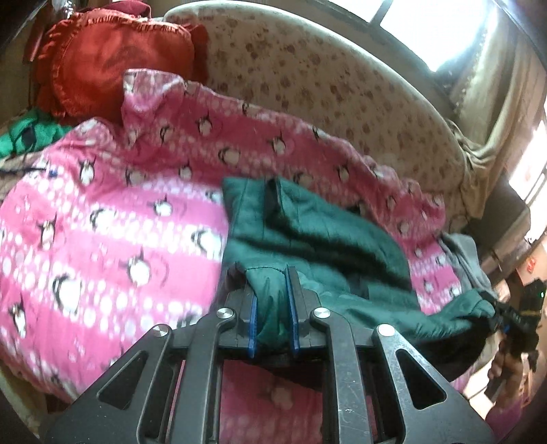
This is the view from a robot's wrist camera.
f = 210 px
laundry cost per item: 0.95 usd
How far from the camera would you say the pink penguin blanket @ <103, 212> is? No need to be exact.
11 inches
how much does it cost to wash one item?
0.95 usd
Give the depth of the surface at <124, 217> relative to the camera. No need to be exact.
11 inches
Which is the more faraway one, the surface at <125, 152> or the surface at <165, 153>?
the surface at <165, 153>
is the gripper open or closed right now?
closed, pinching some fabric
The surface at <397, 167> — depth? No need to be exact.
23 inches
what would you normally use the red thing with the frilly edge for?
resting your head or back on
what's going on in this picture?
a black gripper is holding part of a dark green garment over a bed with a patterned cover, with a cushion and a padded headboard behind it.
